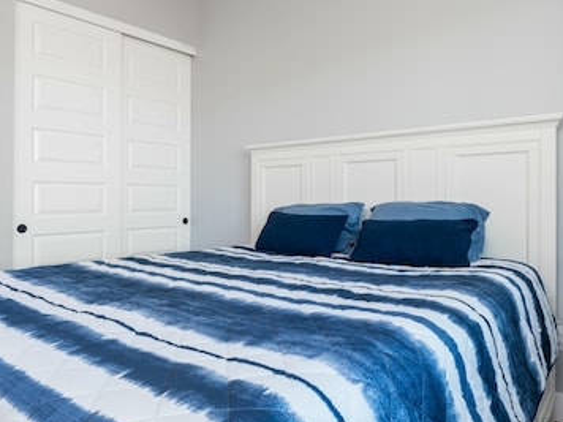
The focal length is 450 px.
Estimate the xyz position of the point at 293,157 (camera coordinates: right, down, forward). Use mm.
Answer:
(82, -359, 2998)

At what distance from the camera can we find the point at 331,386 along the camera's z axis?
74 cm

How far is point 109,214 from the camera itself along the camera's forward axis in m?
3.22

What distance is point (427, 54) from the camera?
2.47 meters

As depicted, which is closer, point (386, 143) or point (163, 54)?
point (386, 143)

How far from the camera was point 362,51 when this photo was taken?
8.98 feet

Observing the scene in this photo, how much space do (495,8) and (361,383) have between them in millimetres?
2190

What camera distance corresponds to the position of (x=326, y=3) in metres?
2.92

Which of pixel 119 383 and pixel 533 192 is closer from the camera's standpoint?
pixel 119 383

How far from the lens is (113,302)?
1310 millimetres

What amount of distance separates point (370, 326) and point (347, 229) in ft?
4.92

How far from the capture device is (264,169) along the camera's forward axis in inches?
125

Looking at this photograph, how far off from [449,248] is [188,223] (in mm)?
2389

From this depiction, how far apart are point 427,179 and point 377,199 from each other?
323 millimetres

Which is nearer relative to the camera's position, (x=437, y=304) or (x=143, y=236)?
(x=437, y=304)

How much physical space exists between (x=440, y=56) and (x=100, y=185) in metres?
2.35

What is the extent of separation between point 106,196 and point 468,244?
2422 millimetres

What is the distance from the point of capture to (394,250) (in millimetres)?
2058

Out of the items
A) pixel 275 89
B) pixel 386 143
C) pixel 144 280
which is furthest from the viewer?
pixel 275 89

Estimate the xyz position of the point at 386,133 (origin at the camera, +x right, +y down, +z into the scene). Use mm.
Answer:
(602, -442, 2554)

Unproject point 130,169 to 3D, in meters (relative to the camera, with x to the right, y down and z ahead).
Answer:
(-1.11, -0.30, 3.35)

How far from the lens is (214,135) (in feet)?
11.8

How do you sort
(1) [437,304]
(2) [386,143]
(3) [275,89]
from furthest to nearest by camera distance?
(3) [275,89]
(2) [386,143]
(1) [437,304]
